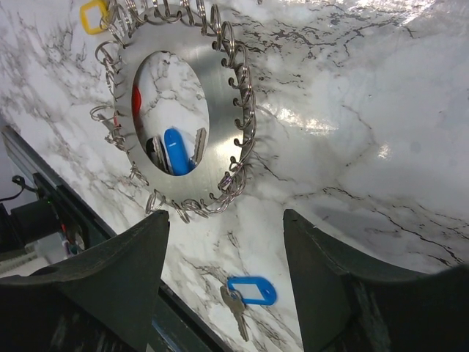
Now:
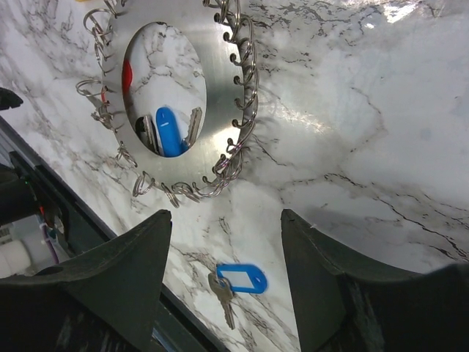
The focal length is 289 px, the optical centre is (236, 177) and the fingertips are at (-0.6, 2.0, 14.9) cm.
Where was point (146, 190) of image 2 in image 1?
[158, 207]
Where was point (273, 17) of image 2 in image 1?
[266, 42]
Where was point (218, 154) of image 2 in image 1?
[222, 171]
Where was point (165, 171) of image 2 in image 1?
[175, 188]
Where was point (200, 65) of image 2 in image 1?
[202, 89]
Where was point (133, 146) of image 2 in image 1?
[144, 166]
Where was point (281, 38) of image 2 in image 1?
[274, 61]
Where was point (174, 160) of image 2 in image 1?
[182, 178]
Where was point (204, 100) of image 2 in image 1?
[207, 121]
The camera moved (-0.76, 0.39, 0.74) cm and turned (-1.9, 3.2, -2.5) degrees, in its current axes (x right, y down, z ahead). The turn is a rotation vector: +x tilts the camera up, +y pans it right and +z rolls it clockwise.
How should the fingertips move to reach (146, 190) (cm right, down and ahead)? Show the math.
Match in image 1: (158, 207)
Lens distortion: small
Corrected for the turn = (158, 207) rotated by (1.9, -3.2, 2.5) degrees = (140, 194)
Parallax in x = 140 - 146 = -6 px, too small to triangulate
Depth ≈ 25.1 cm
Right of the camera = (x - centre x) · depth / focal length = (146 - 236) · 25.1 / 289 = -7.8 cm
Down from the camera = (y - centre y) · depth / focal length = (190 - 177) · 25.1 / 289 = 1.1 cm
Offset = (right, down, depth) - fingertips = (-7.8, 1.1, 25.1) - (-0.6, 2.0, 14.9) = (-7.2, -0.9, 10.2) cm
Between the fingers? no
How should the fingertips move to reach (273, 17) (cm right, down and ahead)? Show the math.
Match in image 1: (266, 42)
Lens distortion: small
Corrected for the turn = (266, 42) rotated by (1.9, -3.2, 2.5) degrees = (256, 32)
Parallax in x = 256 - 273 = -17 px
Pixels from centre = 256 - 236 = 20 px
Depth = (focal length · move right - pixels from centre · move ahead) / parallax = (289 · (-0.76) - 20 · 0.74) / (-17) = (-219.64 - 14.8) / (-17) = -234.44 / (-17) = 13.8 cm
Right of the camera = (x - centre x) · depth / focal length = (273 - 236) · 13.8 / 289 = 1.8 cm
Down from the camera = (y - centre y) · depth / focal length = (17 - 177) · 13.8 / 289 = -7.6 cm
Offset = (right, down, depth) - fingertips = (1.8, -7.6, 13.8) - (-0.6, 2.0, 14.9) = (2.4, -9.6, -1.1) cm
Between the fingers? no
